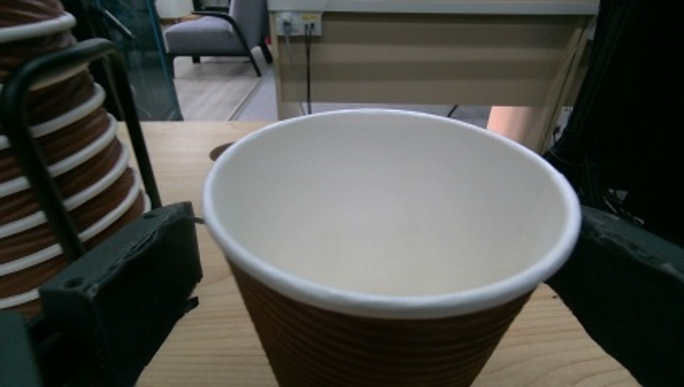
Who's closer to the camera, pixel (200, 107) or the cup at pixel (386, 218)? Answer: The cup at pixel (386, 218)
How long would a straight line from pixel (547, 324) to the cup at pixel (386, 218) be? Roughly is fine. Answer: 0.12 m
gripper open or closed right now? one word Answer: Open
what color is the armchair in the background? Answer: The armchair is grey.
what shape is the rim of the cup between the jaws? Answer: The rim is round, and looks like an oval from this angle.
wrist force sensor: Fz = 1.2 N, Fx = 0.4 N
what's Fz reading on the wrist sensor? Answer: Fz is reading 1.2 N.
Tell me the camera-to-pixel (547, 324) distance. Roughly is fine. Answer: 0.18 m
